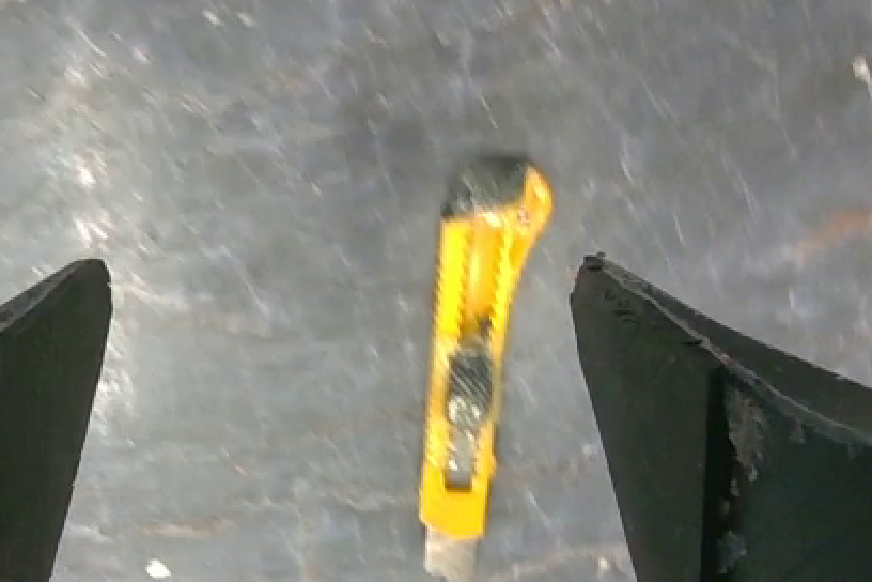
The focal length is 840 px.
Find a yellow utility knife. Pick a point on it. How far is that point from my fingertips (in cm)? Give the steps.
Where the fingertips would meet: at (338, 283), depth ≈ 14.9 cm
Yellow utility knife: at (499, 202), depth ≈ 26.4 cm
Ahead = object depth - fingertip depth = 26.4 - 14.9 = 11.5 cm
Right of the fingertips ≈ 4.9 cm
Down from the fingertips ≈ -1.2 cm
Distance = sqrt(ahead^2 + right^2 + down^2) = sqrt(11.5^2 + 4.9^2 + (-1.2)^2) = 12.6 cm
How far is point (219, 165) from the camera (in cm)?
26.7
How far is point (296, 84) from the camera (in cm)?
26.2
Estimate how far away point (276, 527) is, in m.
0.292
